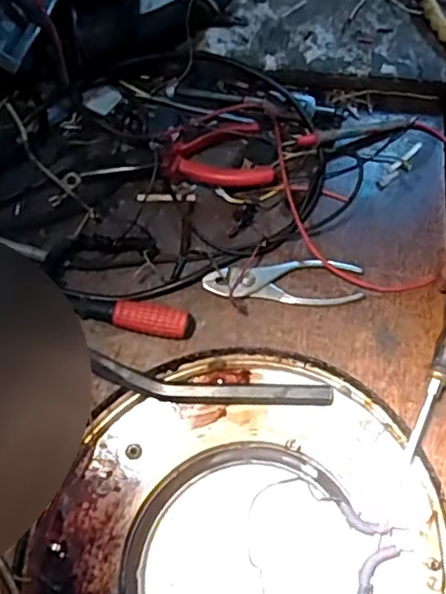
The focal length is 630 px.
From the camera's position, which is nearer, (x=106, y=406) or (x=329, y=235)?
(x=106, y=406)

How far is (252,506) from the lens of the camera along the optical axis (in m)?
0.44

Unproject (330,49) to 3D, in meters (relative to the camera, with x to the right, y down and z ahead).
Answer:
(0.093, -0.212, 0.527)

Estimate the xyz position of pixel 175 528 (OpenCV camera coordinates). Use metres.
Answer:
(-0.030, 0.156, 0.436)

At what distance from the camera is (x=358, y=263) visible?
51.9 centimetres

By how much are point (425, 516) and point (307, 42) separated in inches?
15.49

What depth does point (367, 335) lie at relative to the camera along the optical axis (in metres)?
0.50

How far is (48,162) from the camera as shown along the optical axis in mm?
515

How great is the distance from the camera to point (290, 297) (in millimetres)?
503

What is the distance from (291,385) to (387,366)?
0.09 metres

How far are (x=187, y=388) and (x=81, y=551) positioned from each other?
125 mm

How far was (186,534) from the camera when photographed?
436 millimetres

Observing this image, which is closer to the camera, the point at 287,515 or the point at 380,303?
the point at 287,515

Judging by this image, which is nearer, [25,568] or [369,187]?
[25,568]

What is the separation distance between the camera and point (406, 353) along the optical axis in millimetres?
501

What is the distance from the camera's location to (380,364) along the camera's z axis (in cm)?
49.8

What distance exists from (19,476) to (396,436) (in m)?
0.27

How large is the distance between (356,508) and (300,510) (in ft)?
0.14

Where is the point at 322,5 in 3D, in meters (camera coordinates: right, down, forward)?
(0.087, -0.254, 0.535)

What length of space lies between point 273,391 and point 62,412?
15.2cm

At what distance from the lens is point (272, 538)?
0.44 meters
